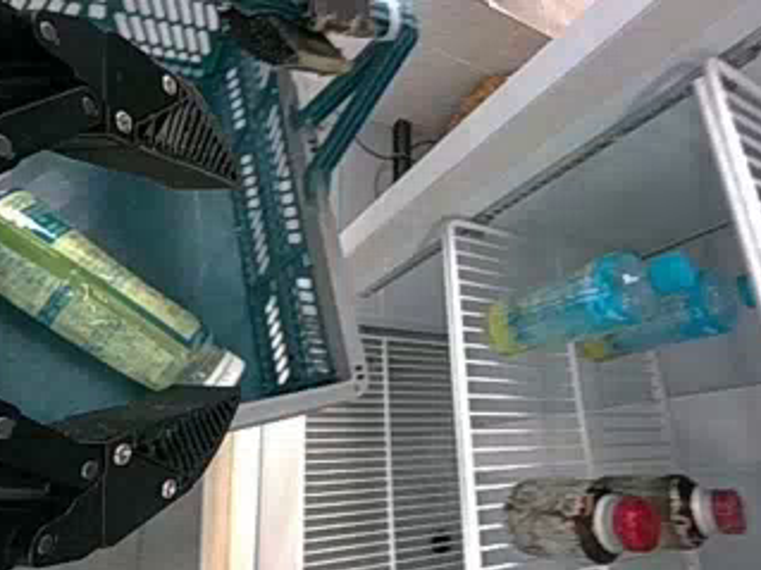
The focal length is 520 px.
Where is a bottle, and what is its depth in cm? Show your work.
Pixel: (576, 523)
Opposite edges: (506, 523), (659, 523)
Apparent span = 659 − 506 = 153 px
Real span ≈ 12.7 cm
Distance from the camera = focal length × real span / apparent span = 520 × 12.7 / 153 = 43.2 cm
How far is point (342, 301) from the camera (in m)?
0.285
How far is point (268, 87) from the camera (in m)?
0.311
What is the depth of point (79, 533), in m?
0.109
